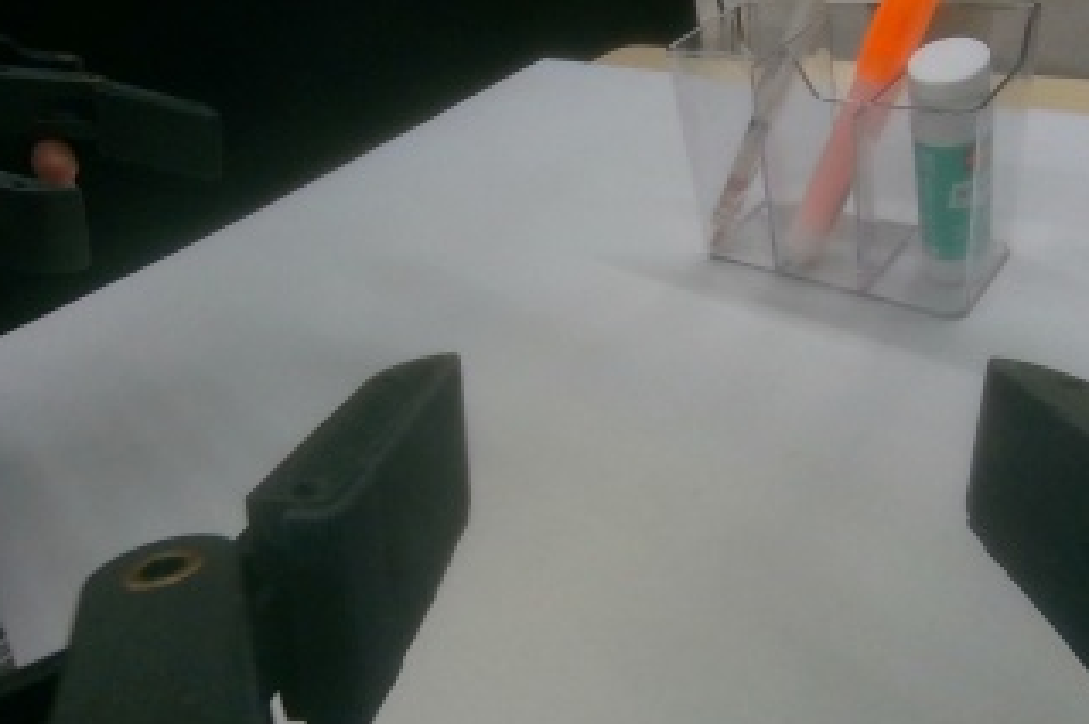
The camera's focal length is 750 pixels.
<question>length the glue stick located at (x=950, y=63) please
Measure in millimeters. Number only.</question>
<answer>86</answer>
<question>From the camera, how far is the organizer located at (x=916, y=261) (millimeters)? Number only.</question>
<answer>284</answer>
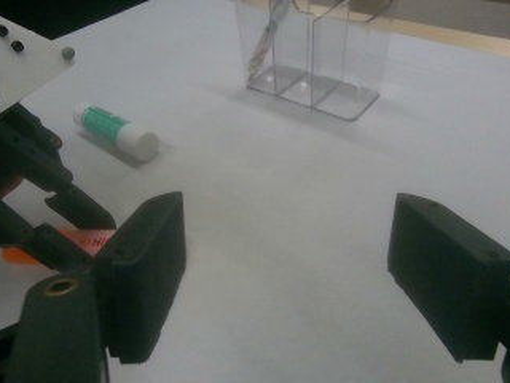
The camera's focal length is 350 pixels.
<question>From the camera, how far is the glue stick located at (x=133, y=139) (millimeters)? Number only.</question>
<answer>280</answer>
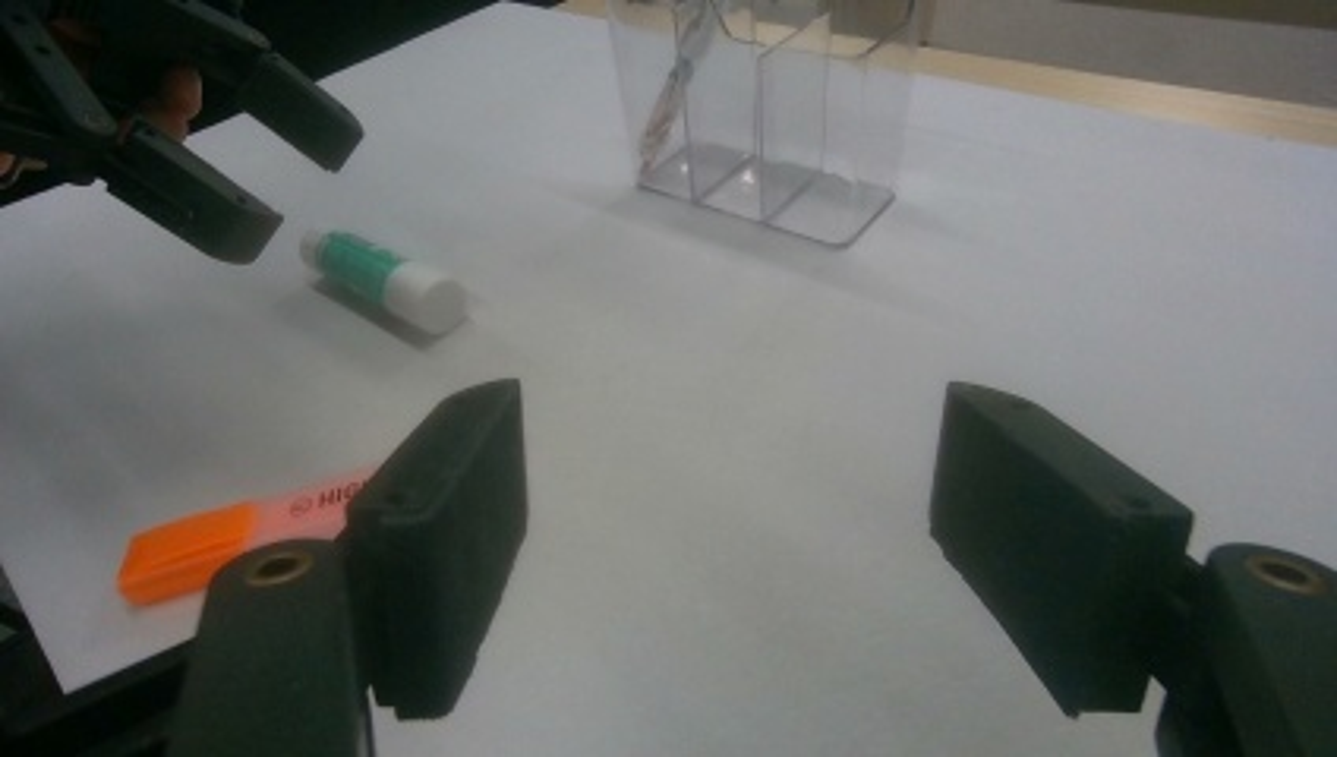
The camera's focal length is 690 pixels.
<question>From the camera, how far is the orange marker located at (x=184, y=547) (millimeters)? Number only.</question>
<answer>215</answer>
